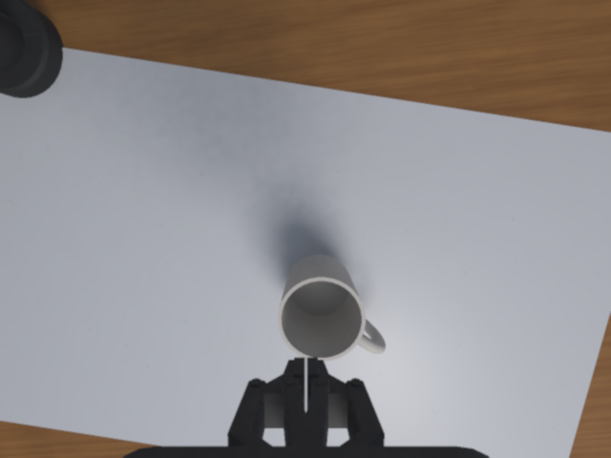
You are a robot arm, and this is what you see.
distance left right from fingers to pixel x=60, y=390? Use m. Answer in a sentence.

Lining my fingers up with pixel x=60, y=390 takes a sideways move of 0.278 meters left.

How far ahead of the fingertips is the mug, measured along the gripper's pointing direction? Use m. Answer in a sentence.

Depth-wise, along the approach, the mug lies in front of the fingers by 0.173 meters.

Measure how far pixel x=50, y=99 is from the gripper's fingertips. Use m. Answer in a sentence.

Pixel x=50, y=99 is located 0.366 meters from the end effector's fingertips.

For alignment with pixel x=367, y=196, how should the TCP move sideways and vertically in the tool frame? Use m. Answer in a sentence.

To center pixel x=367, y=196 on the tool axis, the gripper moves 0.063 meters right and 0.082 meters up.

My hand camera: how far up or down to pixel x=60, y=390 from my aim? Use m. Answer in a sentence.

For the arm to point straight at pixel x=60, y=390, its up/down shift in the gripper's own frame is 0.138 meters down.

